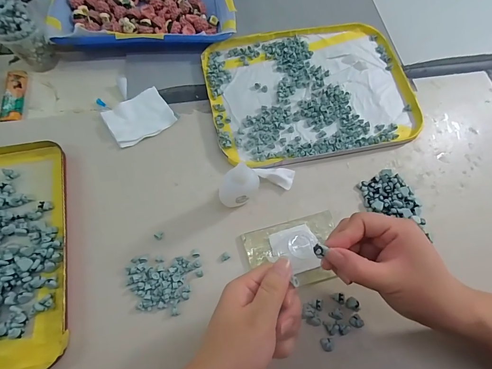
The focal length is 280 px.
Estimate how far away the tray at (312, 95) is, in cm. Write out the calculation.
Opposite edges: (211, 109), (406, 76)
True size ~ 27.2 cm
Apparent size = sqrt((406 - 211)**2 + (109 - 76)**2) = 198 px
Depth = focal length * true size / apparent size = 280 * 27.2 / 198 = 38.5 cm
